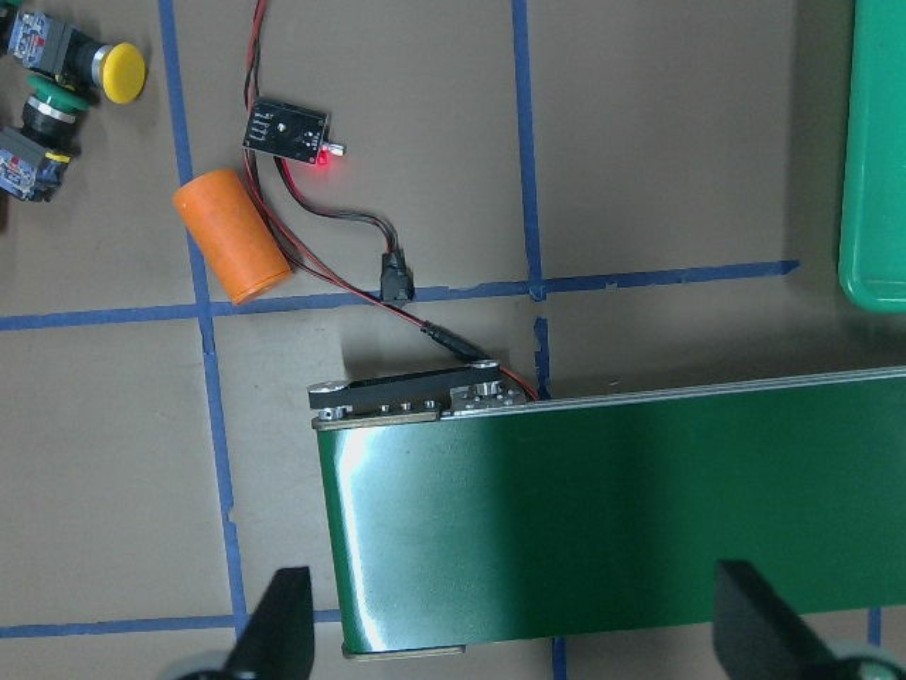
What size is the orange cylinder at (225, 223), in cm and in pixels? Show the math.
Actual size ≈ 8.4 cm
Edges: (198, 177), (264, 291)
Size in pixels = √((264 - 198)² + (291 - 177)²) = 132 px
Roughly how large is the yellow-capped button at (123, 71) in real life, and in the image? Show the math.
Actual size ≈ 3.7 cm
Edges: (123, 43), (123, 102)
Size in pixels = 102 - 43 = 59 px
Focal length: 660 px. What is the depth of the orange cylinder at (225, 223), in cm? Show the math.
Distance = focal length · actual size / size in pixels = 660 · 8.4 / 132 = 42.0 cm
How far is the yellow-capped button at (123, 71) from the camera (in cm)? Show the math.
Distance = focal length · actual size / size in pixels = 660 · 3.7 / 59 = 41.4 cm
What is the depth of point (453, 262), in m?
0.466
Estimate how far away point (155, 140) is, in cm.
46.1
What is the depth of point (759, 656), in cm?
12.3
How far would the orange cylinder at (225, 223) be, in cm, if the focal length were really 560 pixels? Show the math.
Distance = focal length · actual size / size in pixels = 560 · 8.4 / 132 = 35.6 cm
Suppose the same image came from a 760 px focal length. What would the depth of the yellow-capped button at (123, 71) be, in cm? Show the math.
Distance = focal length · actual size / size in pixels = 760 · 3.7 / 59 = 47.7 cm
